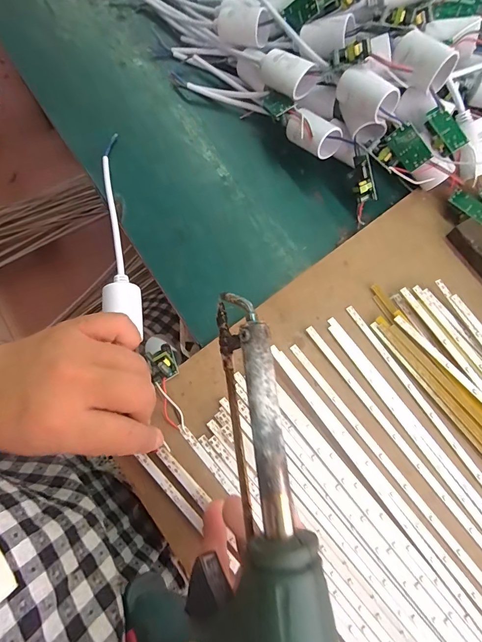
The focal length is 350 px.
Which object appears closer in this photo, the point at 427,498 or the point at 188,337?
the point at 427,498

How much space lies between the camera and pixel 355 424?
0.26m

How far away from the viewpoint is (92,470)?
0.28 m

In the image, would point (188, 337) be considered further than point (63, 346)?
Yes

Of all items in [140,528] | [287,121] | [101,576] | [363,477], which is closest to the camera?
[101,576]

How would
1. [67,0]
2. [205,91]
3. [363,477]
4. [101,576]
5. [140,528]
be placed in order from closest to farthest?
[101,576], [363,477], [140,528], [205,91], [67,0]

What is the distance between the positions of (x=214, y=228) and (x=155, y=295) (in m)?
0.22

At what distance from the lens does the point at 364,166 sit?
0.29 metres

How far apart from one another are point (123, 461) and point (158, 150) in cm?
27.5

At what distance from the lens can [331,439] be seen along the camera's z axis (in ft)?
0.83

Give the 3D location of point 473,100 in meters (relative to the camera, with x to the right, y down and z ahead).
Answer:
(0.210, -0.199, 0.318)

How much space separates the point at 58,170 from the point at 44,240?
0.34m

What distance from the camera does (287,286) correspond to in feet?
0.96

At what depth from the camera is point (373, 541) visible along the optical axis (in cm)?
23.9

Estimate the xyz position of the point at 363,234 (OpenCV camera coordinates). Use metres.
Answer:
(0.107, -0.076, 0.307)

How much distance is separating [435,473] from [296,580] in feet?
0.59

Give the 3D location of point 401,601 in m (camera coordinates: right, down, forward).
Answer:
(0.104, 0.182, 0.228)

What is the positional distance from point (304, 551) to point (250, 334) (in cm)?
8.1

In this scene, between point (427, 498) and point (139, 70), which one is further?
point (139, 70)

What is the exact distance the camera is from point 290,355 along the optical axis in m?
0.28

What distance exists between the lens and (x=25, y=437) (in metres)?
0.18

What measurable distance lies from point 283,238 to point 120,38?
29.0 centimetres

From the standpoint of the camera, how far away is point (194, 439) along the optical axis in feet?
0.84
